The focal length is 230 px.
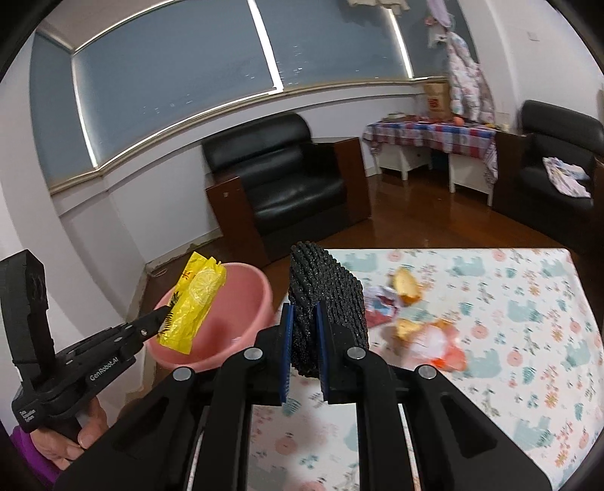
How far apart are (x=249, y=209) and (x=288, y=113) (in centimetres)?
99.9

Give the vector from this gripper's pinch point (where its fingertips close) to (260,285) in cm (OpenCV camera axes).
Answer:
(-6.9, 2.1, 23.3)

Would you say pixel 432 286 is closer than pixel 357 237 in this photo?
Yes

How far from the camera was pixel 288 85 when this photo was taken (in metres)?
1.559

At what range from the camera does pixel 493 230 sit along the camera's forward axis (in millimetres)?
1038

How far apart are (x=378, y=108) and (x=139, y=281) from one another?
2648 mm

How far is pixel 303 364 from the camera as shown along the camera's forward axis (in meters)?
0.108

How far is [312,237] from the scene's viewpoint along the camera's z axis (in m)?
1.359

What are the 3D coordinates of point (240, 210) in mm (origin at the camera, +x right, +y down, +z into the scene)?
(-311, -193, 1118)

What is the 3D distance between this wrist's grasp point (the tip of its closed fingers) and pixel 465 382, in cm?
20.0

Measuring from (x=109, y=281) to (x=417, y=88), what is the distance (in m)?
3.296

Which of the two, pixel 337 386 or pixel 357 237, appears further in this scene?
pixel 357 237

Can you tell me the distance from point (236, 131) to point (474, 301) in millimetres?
1715

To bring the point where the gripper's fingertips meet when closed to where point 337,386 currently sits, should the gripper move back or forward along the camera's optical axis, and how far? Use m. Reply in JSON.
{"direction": "back", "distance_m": 0.064}

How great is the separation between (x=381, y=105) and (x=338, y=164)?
4.412ft

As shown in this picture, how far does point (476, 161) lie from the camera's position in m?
1.180

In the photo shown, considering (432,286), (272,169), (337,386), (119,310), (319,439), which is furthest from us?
(272,169)

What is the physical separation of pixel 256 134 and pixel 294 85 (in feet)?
1.961

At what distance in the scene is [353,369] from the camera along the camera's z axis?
7.2cm

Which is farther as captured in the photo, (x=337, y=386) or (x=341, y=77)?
(x=341, y=77)

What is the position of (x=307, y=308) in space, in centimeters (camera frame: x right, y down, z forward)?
(0.2, 3.3, 12.8)

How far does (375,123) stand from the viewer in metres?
1.984

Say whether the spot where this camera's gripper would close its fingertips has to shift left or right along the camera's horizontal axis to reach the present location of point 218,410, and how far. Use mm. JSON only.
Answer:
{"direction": "left", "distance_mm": 25}

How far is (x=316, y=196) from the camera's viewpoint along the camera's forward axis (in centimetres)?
124.4

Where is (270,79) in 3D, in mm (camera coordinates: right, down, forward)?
(-264, -1346, 1482)

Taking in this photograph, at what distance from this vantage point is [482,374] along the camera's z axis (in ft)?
0.540

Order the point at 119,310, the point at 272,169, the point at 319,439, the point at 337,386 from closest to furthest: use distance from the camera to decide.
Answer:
1. the point at 337,386
2. the point at 319,439
3. the point at 119,310
4. the point at 272,169
